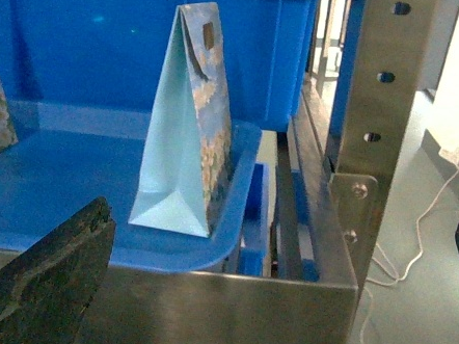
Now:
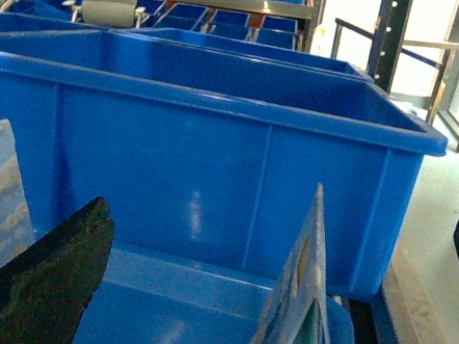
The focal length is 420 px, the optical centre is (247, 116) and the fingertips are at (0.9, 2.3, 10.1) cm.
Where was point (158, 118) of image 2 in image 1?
out of view
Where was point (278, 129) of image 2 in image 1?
out of view
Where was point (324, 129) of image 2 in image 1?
out of view
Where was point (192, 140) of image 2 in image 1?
[126, 5]
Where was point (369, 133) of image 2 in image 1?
out of view
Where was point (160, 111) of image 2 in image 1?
out of view
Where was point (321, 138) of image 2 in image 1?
out of view
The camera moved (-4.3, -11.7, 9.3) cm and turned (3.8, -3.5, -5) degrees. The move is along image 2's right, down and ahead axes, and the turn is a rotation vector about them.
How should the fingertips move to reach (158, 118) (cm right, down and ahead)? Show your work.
Match in image 1: out of view, so can't triangulate
Estimated depth ≈ 35.5 cm
Right of the camera = (x − centre x) × depth ÷ focal length = (158 − 247) × 35.5 ÷ 420 = -7.5 cm
Down from the camera = (y − centre y) × depth ÷ focal length = (118 − 116) × 35.5 ÷ 420 = 0.2 cm
From the fingertips = (right, down, depth) − fingertips = (-7.5, 0.2, 35.5) − (0.9, 2.3, 10.1) = (-8.4, -2.1, 25.4) cm
Would the fingertips close on that exact spot? no
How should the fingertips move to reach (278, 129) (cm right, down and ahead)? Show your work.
Match in image 1: out of view, so can't triangulate
Estimated depth ≈ 34.4 cm
Right of the camera = (x − centre x) × depth ÷ focal length = (278 − 247) × 34.4 ÷ 420 = 2.5 cm
Down from the camera = (y − centre y) × depth ÷ focal length = (129 − 116) × 34.4 ÷ 420 = 1.1 cm
From the fingertips = (right, down, depth) − fingertips = (2.5, 1.1, 34.4) − (0.9, 2.3, 10.1) = (1.6, -1.2, 24.3) cm
Would the fingertips close on that exact spot? no
